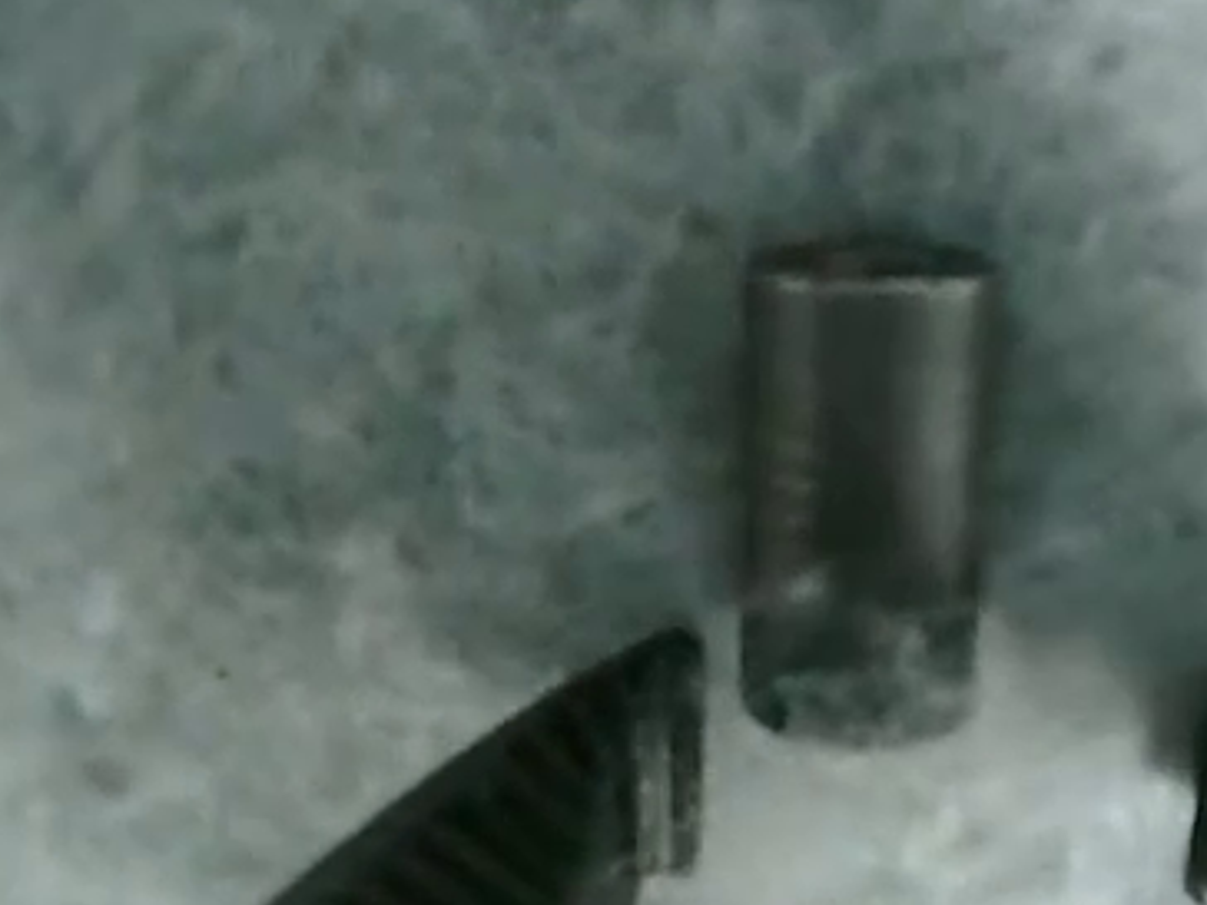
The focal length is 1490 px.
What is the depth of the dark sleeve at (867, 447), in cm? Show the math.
Physical size ~ 3.7 cm
Edges: (855, 744), (877, 237)
Size in pixels = sqrt((877 - 855)**2 + (744 - 237)**2) = 507 px
Distance from the camera = focal length * physical size / size in pixels = 1490 * 3.7 / 507 = 10.9 cm
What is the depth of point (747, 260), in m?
0.112
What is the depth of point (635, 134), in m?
0.111
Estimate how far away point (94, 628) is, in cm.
12.3
